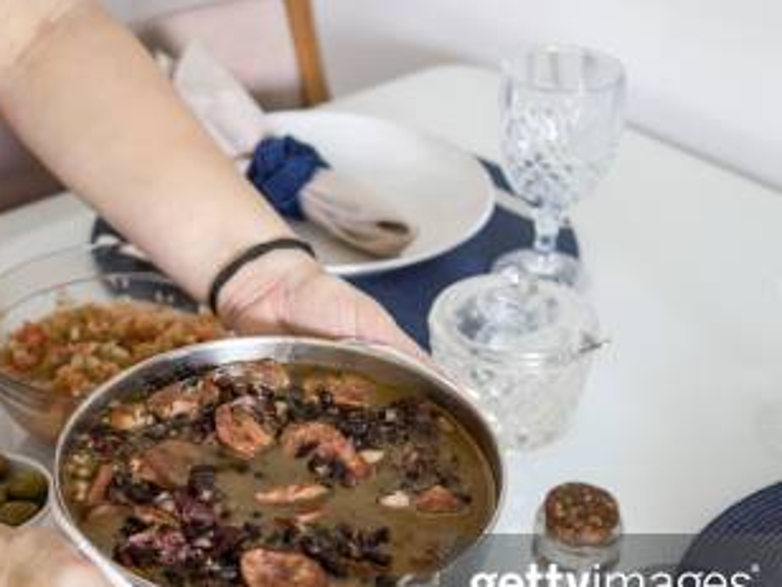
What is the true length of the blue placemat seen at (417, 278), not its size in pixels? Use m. ~0.34 m.
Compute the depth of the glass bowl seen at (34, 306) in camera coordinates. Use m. ~1.42 m.
